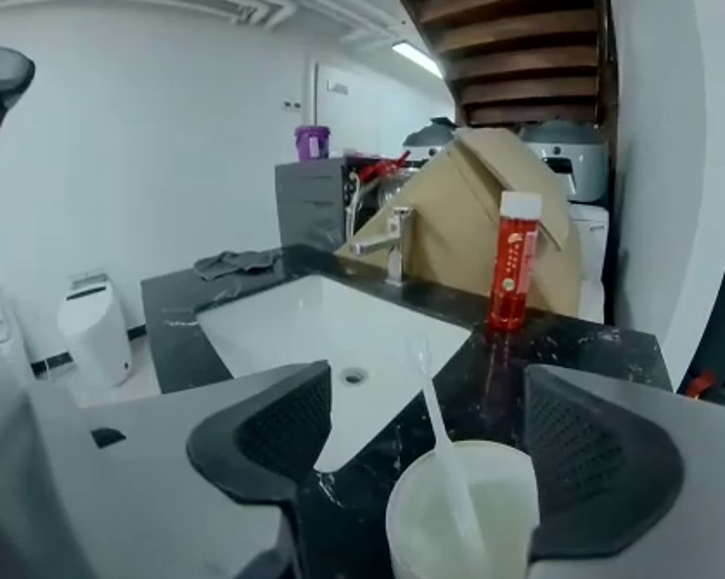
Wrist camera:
**Question:** Length of the straight line joining the point at 255,146 and the point at 457,458? I need it in inches. Return JSON.
**Answer:** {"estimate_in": 102.5}

**Question:** Find the distance between the point at 457,458 and the camera. I need it in inches. Return JSON.
**Answer:** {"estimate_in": 4.7}

**Question:** Does the camera see the point at 443,360 at a greater distance than the point at 462,2? Return JSON.
**Answer:** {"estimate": false}

**Question:** how much further is the point at 419,121 than the point at 255,146 from the cam
I need it in inches. Return JSON.
**Answer:** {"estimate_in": 46.1}

**Question:** What depth does the camera see the point at 535,291 at? I need it in inches. Return JSON.
**Answer:** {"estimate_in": 15.2}

**Question:** What's the range from the camera to the point at 417,149? I need it in inches. Return JSON.
**Answer:** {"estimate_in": 52.9}

**Question:** Measure how far the point at 443,360 and the point at 462,2 are from each other. I need it in inches. Return JSON.
**Answer:** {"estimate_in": 78.7}

**Question:** How far is it from the point at 535,291 over to the point at 417,149? I need it in inches. Return JSON.
**Answer:** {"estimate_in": 49.6}

